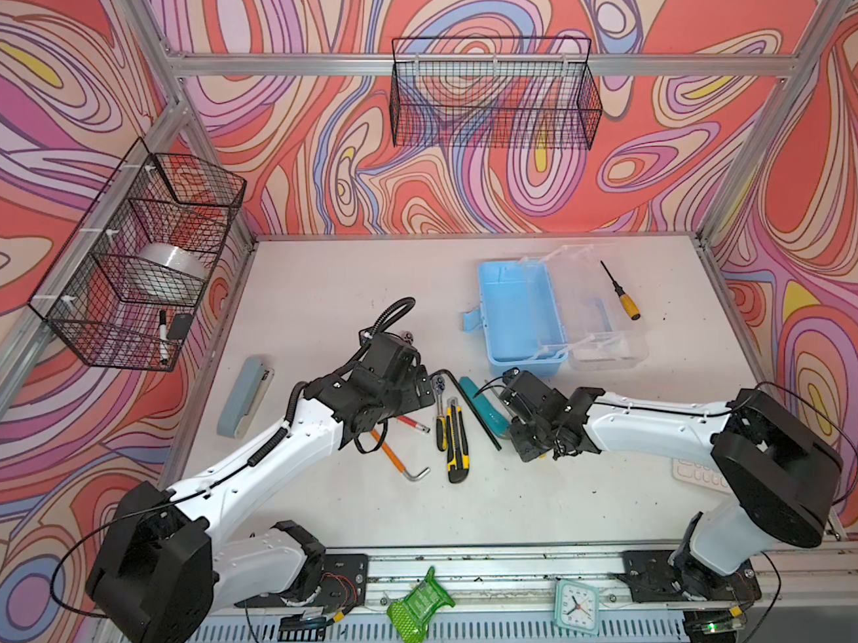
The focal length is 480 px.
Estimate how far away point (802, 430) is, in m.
0.48
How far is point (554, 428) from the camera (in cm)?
67.0
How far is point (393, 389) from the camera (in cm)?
72.5
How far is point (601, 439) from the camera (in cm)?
61.3
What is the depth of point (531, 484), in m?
0.85
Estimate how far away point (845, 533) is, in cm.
84.3
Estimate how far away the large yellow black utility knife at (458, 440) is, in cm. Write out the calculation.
Endpoints: (458, 399), (458, 482)
Actual size ≈ 15.2 cm
Apparent size = 482 − 399 = 83 px
Depth = focal length × actual size / apparent size = 480 × 15.2 / 83 = 87.9 cm
